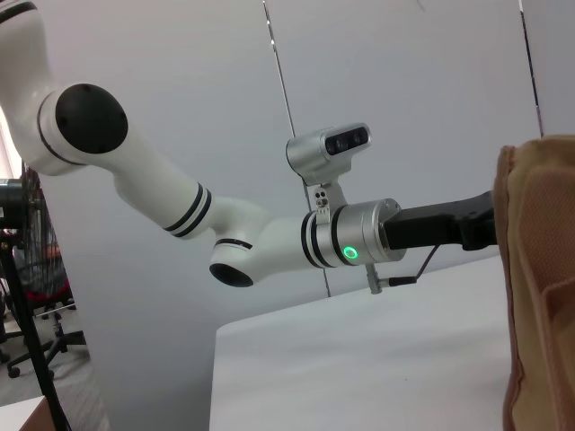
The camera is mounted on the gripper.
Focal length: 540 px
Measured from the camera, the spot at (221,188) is 34 inches away.
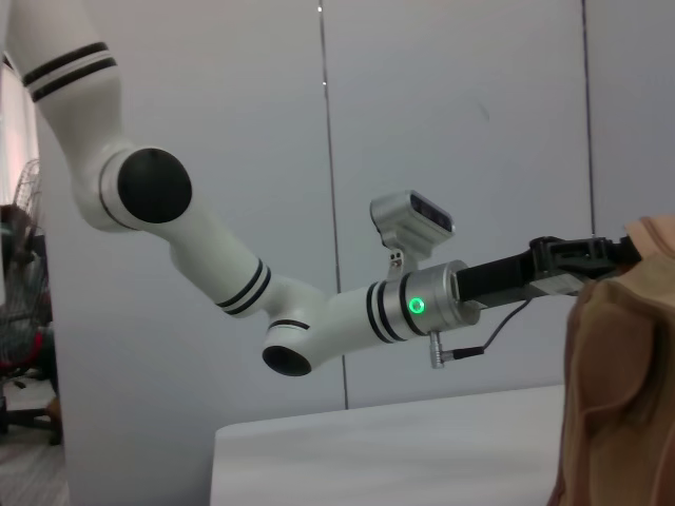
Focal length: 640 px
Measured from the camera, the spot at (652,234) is 17 inches away.
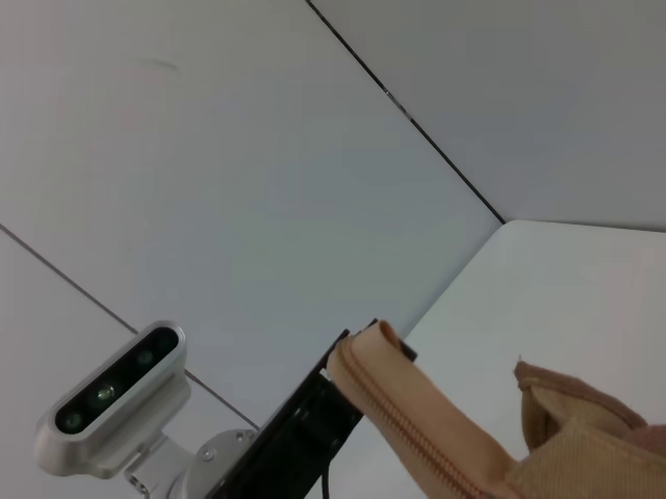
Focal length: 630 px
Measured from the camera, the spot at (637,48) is 17 inches away.
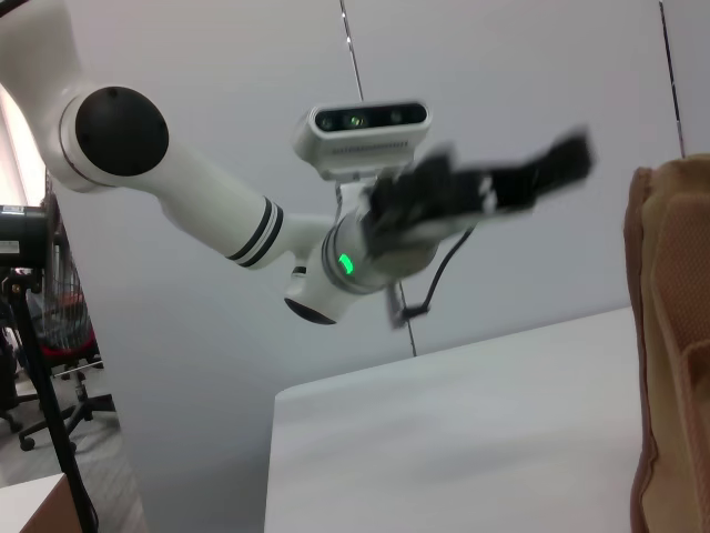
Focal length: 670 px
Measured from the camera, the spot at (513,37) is 34 inches away.
